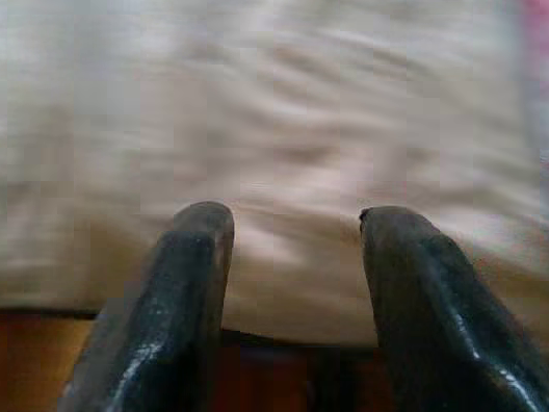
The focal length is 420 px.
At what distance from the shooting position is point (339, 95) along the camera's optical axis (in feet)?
0.968

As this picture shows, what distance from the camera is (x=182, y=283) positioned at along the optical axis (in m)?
0.063

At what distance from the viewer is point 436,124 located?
28.7 cm

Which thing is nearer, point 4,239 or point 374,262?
point 374,262

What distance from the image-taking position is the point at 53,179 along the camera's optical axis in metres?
0.280

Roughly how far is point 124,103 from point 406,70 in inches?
8.12

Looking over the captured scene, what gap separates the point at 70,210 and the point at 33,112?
0.261 feet

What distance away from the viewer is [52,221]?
0.931 feet

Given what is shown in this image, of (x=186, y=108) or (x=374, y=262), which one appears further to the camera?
(x=186, y=108)

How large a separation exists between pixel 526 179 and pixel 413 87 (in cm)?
9.8

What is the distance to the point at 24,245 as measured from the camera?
29.3 cm

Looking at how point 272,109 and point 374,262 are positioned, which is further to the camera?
point 272,109

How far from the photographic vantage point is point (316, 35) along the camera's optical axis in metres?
0.306

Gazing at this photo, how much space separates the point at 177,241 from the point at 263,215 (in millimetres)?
210

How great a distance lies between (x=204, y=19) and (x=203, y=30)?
10mm

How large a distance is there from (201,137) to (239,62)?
2.55 inches

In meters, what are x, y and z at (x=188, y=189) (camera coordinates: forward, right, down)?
(0.285, -0.060, -0.012)

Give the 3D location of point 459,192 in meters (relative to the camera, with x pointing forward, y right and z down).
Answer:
(0.276, 0.124, -0.009)

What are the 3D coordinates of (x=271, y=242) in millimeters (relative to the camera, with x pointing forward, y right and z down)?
(282, -2, 25)

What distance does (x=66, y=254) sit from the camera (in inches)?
11.45

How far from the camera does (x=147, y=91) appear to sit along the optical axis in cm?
29.5
